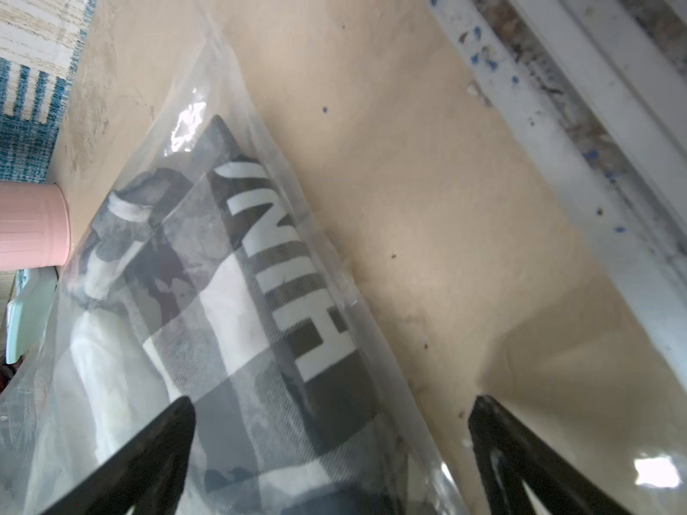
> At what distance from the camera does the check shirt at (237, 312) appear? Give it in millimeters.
110 mm, roughly.
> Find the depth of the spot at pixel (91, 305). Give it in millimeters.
Looks like 164 mm.
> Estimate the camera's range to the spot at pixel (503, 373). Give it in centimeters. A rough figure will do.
It's roughly 10 cm from the lens.
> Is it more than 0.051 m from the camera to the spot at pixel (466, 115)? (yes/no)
yes
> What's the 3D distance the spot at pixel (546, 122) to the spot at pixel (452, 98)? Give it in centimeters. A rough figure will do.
Around 3 cm.
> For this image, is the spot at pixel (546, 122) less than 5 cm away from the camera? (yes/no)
no
